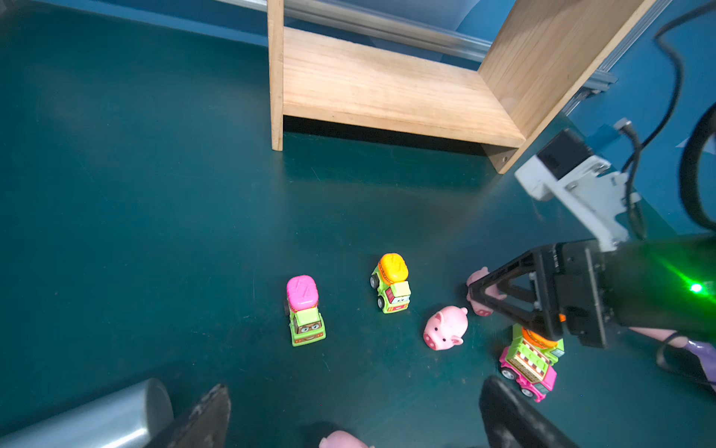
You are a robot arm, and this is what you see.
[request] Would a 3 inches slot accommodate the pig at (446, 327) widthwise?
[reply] yes
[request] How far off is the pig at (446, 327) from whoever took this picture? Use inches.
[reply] 9.5
